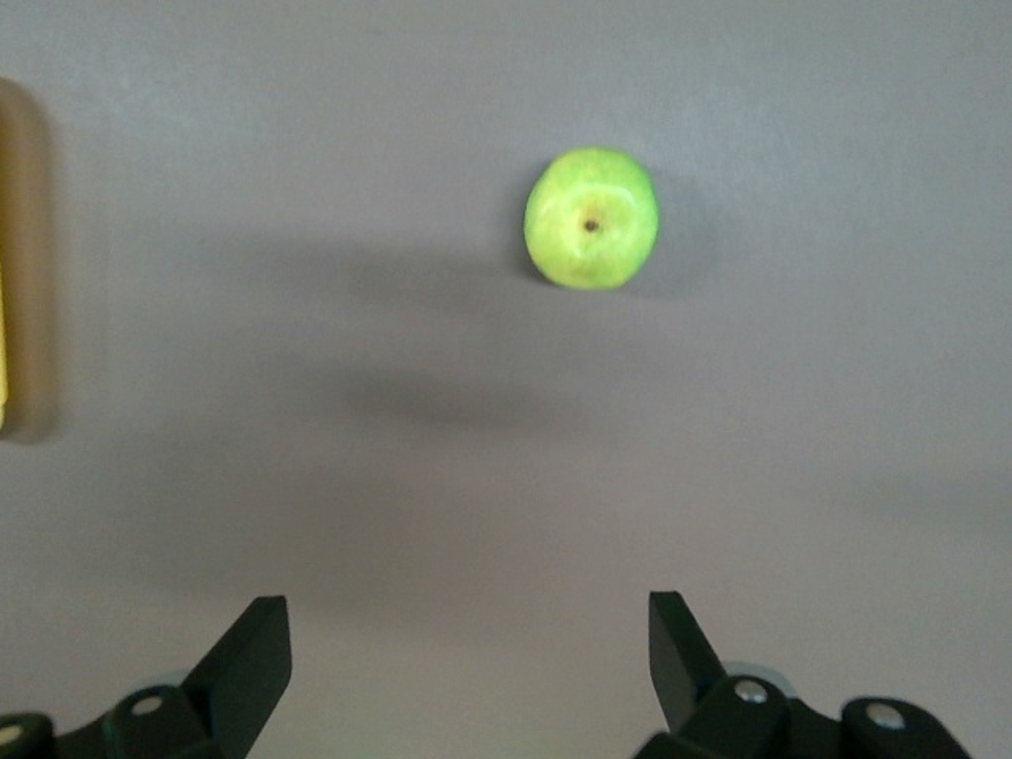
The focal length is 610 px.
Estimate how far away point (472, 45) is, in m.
0.37
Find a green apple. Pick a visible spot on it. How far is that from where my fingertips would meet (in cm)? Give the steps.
Where the fingertips would meet: pixel (469, 604), depth ≈ 16.4 cm
Green apple: pixel (592, 220), depth ≈ 33.0 cm
Ahead = object depth - fingertip depth = 33.0 - 16.4 = 16.6 cm
Right of the fingertips ≈ 5.5 cm
Down from the fingertips ≈ -14.7 cm
Straight-line distance = √(ahead² + right² + down²) = √(16.6² + 5.5² + (-14.7)²) = 22.8 cm
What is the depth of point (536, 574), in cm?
46.2
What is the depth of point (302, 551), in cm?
47.8
